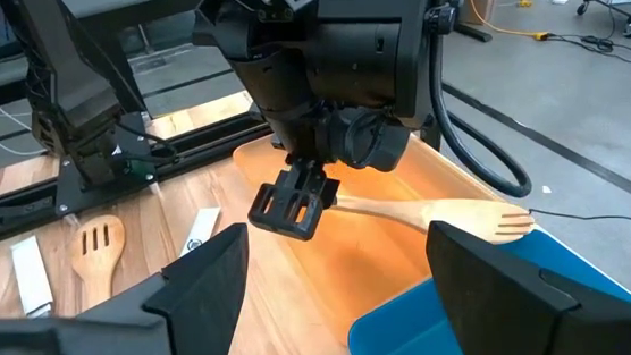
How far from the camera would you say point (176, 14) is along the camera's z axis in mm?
836

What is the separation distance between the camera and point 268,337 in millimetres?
324

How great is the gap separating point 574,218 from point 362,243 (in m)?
1.358

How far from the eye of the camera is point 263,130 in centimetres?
56.7

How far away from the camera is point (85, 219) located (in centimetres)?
46.0

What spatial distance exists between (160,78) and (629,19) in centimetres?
332.0

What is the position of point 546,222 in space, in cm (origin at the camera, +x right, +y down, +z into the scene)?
(86.3, 17.0, 138.1)

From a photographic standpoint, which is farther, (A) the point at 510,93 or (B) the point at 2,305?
(A) the point at 510,93

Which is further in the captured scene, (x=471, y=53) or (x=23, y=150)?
(x=471, y=53)

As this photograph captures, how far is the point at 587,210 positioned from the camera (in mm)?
1410

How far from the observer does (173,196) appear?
482mm

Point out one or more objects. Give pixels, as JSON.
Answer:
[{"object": "pale wooden fork", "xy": [452, 214]}]

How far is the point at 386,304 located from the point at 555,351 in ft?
0.706

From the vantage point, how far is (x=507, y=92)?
7.026ft

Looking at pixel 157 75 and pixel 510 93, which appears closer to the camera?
pixel 510 93

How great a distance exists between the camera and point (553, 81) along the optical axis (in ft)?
7.141

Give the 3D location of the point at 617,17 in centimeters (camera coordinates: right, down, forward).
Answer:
(218.0, -115.5, 264.3)

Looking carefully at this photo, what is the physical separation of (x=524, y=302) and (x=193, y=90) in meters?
2.775
